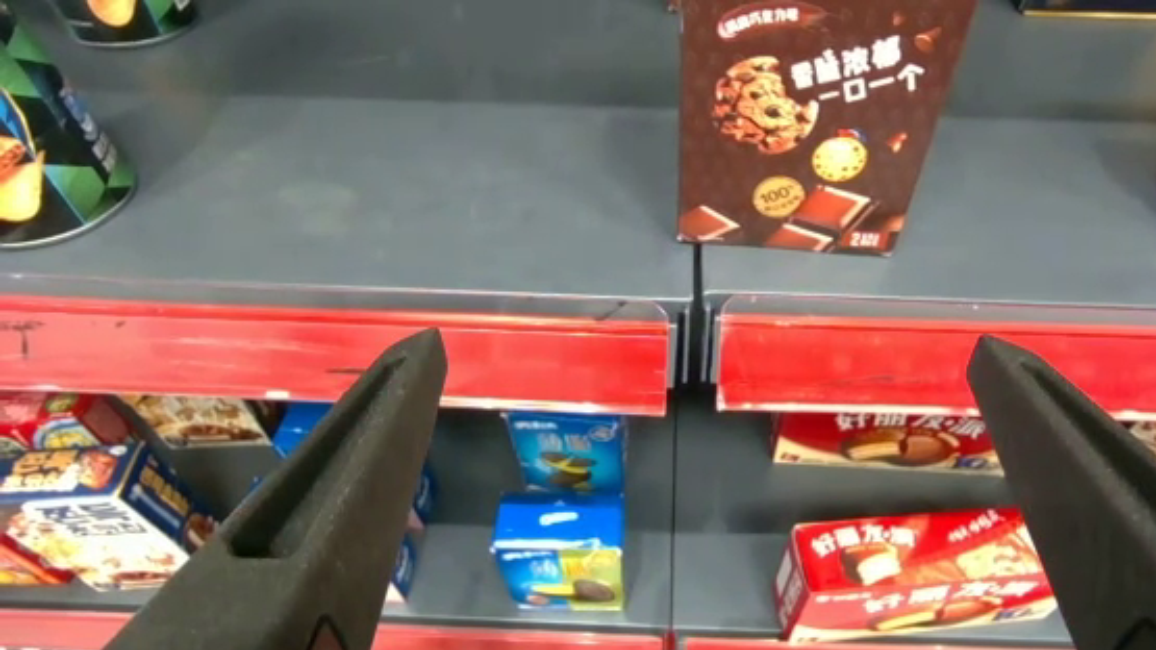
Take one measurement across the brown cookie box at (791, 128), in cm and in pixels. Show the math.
True size ≈ 9.2 cm
Opposite edges: (680, 128), (934, 128)
Size in the image = 934 - 680 = 254 px
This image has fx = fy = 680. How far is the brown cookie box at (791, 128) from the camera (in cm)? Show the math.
Depth = focal length × true size / size in the image = 680 × 9.2 / 254 = 24.6 cm
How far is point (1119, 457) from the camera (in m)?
0.093
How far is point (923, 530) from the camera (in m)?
0.519
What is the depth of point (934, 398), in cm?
28.7
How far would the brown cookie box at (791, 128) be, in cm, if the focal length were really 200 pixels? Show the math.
Depth = focal length × true size / size in the image = 200 × 9.2 / 254 = 7.2 cm
